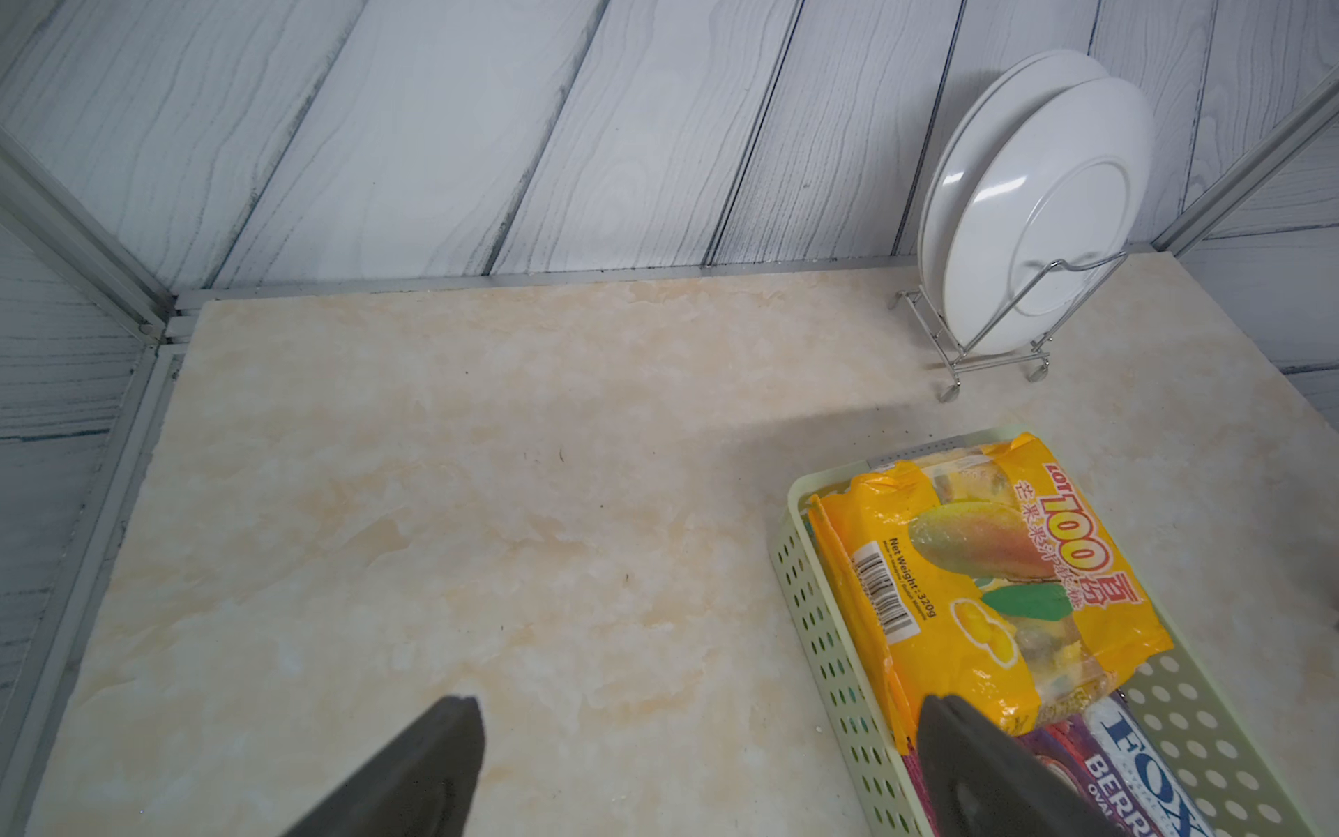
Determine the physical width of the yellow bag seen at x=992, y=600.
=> 6.2 inches.
